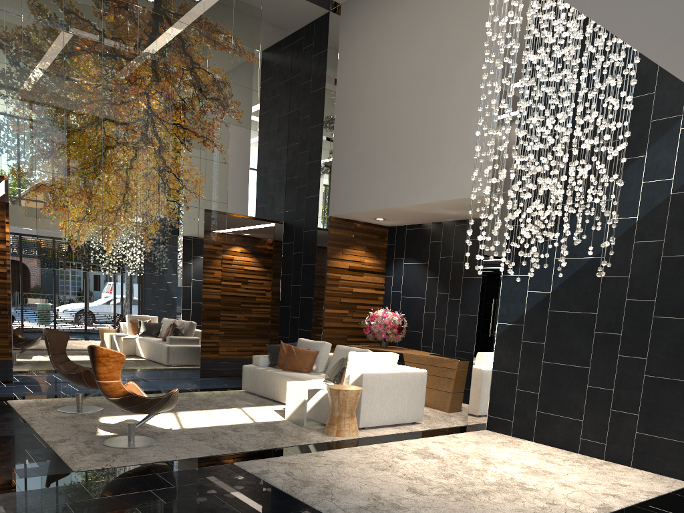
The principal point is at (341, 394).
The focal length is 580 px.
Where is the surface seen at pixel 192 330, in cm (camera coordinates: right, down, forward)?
(-250, -108, 964)

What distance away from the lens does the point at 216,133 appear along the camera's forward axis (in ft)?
27.6

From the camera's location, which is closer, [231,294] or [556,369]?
[556,369]

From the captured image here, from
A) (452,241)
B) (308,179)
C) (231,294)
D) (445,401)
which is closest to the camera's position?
(445,401)

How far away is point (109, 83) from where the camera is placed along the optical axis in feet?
24.4

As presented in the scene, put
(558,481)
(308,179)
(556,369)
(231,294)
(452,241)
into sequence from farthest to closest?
(231,294) → (308,179) → (452,241) → (556,369) → (558,481)

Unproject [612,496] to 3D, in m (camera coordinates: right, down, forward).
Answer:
(2.19, 0.82, 4.67)

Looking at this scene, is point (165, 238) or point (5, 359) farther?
point (5, 359)

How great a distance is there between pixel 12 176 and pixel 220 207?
2.76 meters

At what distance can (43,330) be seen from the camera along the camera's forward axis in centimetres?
640

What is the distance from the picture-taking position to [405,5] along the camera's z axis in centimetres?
776

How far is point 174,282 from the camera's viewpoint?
30.5ft

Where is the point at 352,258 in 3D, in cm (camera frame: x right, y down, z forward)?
(17, -230, 971)

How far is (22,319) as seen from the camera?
8077mm

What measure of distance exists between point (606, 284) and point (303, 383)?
3.39 meters

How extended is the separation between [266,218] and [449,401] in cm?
477

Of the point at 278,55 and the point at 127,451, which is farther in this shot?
the point at 278,55

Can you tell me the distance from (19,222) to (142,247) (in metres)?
1.66

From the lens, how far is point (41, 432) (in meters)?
5.52

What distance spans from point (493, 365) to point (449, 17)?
440cm

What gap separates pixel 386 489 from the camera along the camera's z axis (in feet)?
14.6

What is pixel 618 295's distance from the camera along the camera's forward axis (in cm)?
567

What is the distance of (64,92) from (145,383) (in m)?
4.02
